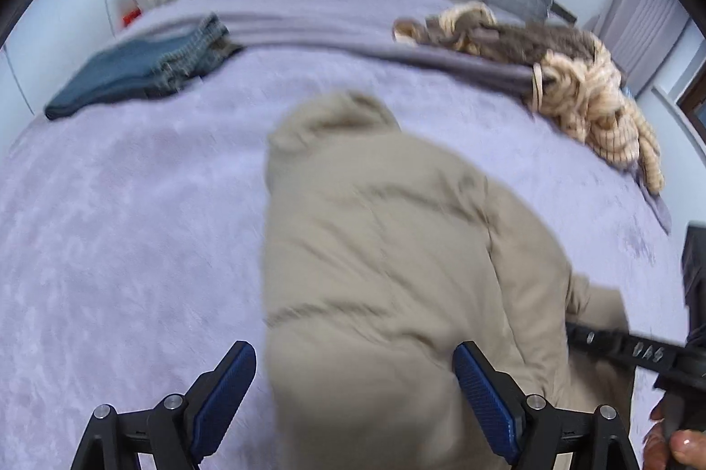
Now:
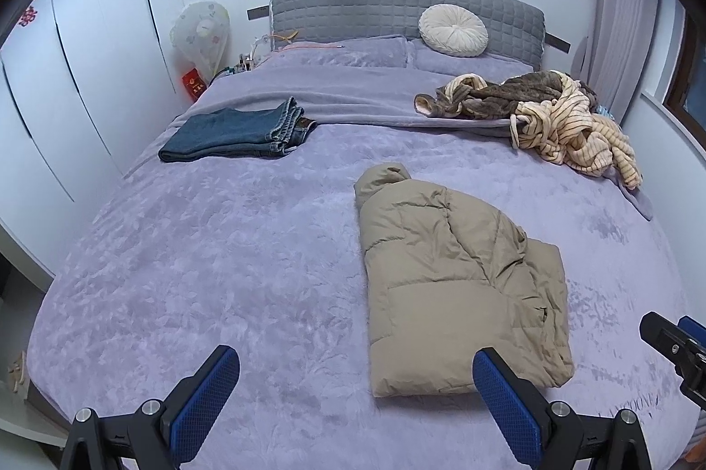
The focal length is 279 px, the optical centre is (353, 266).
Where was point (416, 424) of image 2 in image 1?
out of view
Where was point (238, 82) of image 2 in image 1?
[166, 11]
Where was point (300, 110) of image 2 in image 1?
[220, 29]
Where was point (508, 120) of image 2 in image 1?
[530, 70]
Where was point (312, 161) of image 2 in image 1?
[214, 100]
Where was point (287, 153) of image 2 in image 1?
[181, 89]
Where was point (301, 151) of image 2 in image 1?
[203, 85]
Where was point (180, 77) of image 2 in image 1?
[121, 18]
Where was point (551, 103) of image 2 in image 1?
[585, 64]
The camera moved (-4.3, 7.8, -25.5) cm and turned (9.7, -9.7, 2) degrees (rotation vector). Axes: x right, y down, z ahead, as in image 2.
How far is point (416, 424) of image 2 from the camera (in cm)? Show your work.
Same point in image 1: out of view, so can't triangulate
Depth by eye ≈ 31.1 cm
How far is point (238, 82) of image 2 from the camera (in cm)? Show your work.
Same point in image 1: (166, 11)
Lens distortion: too large to triangulate
Depth by eye ≈ 91.2 cm
